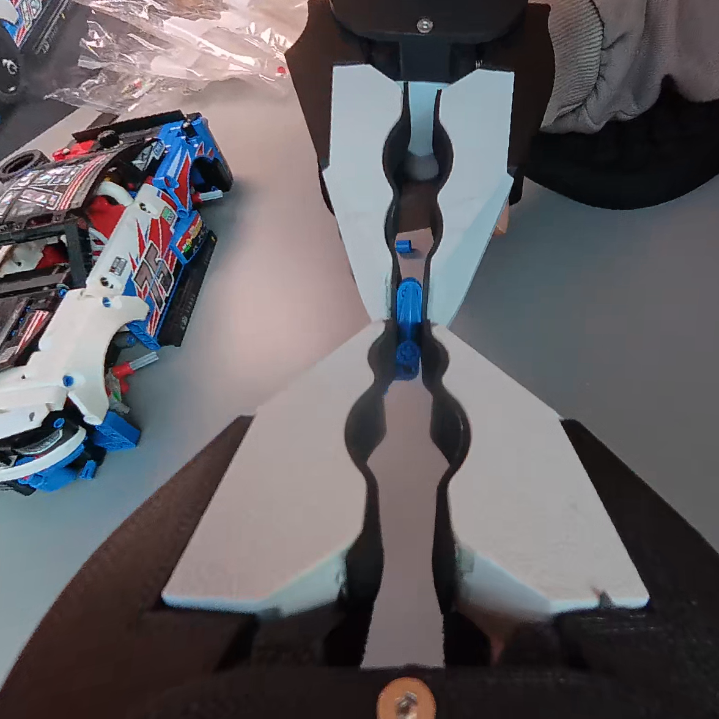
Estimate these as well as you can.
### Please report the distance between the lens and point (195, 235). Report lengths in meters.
approximately 0.335 m

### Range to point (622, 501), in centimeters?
approximately 7.4 cm

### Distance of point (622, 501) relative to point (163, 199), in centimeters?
approximately 32.3 cm

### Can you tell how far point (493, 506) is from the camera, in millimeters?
approximately 75 mm

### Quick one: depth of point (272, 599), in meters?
approximately 0.065 m

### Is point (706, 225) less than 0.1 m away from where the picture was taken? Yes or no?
no

